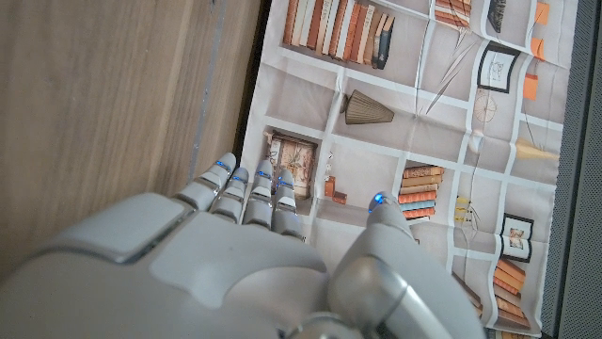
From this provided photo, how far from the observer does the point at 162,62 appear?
0.16 m

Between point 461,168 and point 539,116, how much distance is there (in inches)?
10.46

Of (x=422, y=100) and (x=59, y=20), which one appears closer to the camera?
(x=59, y=20)

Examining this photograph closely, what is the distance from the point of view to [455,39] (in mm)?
529

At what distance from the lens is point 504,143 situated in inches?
21.73

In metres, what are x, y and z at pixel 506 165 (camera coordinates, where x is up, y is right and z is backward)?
(0.023, 0.557, -0.554)

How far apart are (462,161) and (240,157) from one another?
1.843 ft

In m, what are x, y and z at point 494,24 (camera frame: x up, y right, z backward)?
(0.367, 0.521, -0.551)

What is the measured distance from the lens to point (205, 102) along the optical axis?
259mm

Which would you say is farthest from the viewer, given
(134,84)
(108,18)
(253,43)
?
(253,43)

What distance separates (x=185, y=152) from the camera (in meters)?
0.23

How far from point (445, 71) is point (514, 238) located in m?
0.45

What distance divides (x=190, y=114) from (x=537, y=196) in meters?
0.85

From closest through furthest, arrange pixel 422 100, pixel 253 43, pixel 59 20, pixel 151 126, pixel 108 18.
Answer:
pixel 59 20
pixel 108 18
pixel 151 126
pixel 253 43
pixel 422 100

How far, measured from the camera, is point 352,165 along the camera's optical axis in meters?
0.51

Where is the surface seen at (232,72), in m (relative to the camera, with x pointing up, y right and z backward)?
(0.162, -0.109, -0.355)

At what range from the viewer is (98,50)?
0.11m

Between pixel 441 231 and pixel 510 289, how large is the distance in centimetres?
25.2

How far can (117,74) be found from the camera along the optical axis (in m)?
0.12

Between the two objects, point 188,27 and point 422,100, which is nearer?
point 188,27

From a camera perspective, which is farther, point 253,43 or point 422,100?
point 422,100

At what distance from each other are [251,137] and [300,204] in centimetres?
18.1

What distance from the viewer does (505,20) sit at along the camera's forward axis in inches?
21.86
